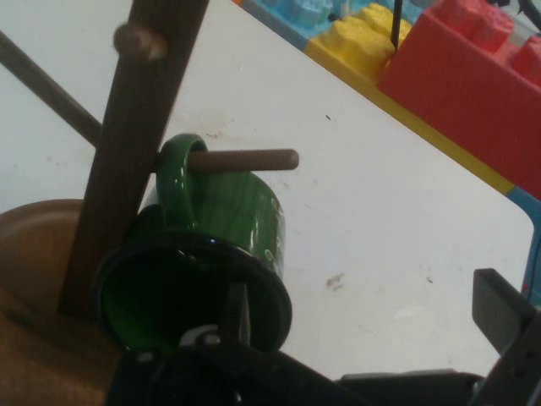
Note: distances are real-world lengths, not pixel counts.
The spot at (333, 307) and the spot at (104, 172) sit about 0.235 meters from each other.
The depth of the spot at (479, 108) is 0.843 meters.
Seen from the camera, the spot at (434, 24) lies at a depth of 0.814 meters.
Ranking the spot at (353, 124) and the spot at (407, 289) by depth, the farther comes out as the spot at (353, 124).
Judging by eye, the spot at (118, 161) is 0.214 meters from the camera.
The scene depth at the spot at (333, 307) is 0.398 meters.
